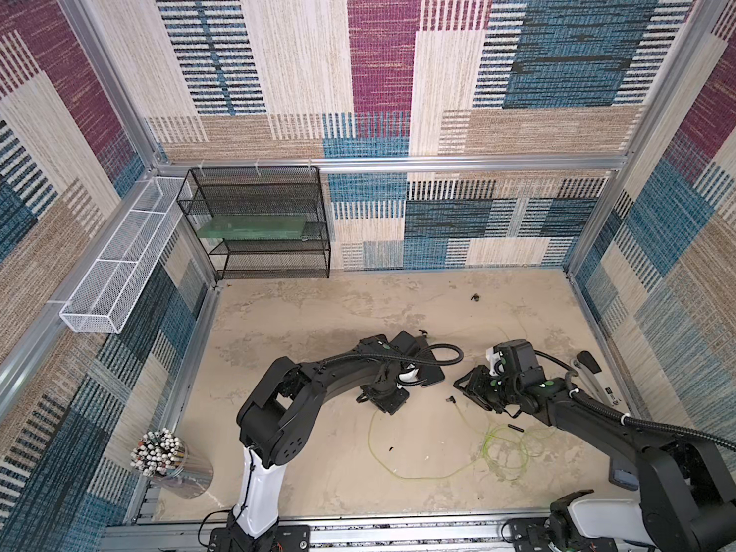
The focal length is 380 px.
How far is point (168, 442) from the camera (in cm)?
69.9
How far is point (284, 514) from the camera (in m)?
0.80
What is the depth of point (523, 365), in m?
0.70
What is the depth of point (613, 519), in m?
0.56
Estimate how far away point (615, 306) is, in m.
1.06
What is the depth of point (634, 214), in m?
0.97
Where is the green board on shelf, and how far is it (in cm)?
(209, 227), 103.1 cm
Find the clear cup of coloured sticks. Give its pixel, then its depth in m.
(160, 455), 0.683 m
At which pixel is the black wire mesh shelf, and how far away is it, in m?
(260, 222), 1.083 m
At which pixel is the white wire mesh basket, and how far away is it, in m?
(134, 261), 0.727 m
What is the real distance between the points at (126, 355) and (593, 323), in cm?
126.4
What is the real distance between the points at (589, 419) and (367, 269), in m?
0.84
